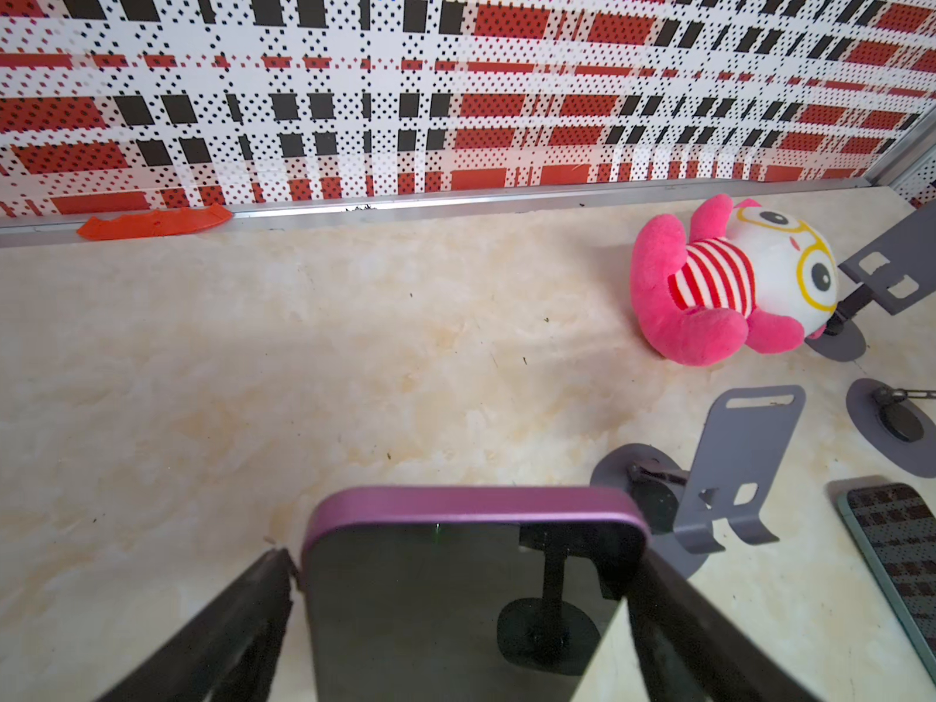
Q1. How much farther forward along the gripper's pointing direction is the plush toy at column 744, row 286 than the fingertips?
A1. It's 235 mm.

Q2. Sideways adjustment for the plush toy at column 744, row 286?
A2. It comes to 229 mm right.

